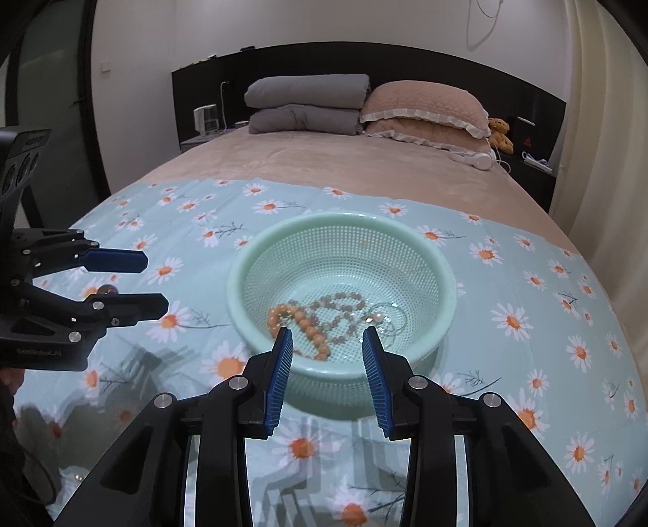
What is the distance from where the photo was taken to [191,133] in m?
1.764

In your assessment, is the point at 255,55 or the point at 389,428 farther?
the point at 255,55

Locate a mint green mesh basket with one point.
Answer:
(340, 216)

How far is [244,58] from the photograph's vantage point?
132.1 centimetres

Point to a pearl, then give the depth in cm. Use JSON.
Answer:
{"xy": [378, 317], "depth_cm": 27.5}

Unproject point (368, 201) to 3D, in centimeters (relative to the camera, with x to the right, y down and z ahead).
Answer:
(9.1, -12.7, 50.7)

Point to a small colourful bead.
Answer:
[107, 290]

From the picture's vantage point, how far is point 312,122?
1.156 m

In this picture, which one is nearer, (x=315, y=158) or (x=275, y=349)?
(x=275, y=349)

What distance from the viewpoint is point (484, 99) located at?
111.4 cm

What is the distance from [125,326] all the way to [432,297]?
24.9 cm

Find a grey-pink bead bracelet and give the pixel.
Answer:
(340,304)

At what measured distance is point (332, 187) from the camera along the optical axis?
0.566 m

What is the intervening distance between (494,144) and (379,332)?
147.7cm

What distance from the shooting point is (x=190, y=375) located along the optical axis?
20.9 cm

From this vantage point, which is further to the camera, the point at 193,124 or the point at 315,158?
the point at 193,124

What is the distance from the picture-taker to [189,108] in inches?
64.32

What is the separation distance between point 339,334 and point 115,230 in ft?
1.764

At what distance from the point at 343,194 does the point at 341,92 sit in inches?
33.69

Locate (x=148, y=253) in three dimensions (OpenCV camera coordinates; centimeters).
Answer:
(-29.5, -1.9, 35.8)

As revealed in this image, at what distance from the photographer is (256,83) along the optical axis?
109.4 centimetres

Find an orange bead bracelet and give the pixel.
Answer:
(307,327)
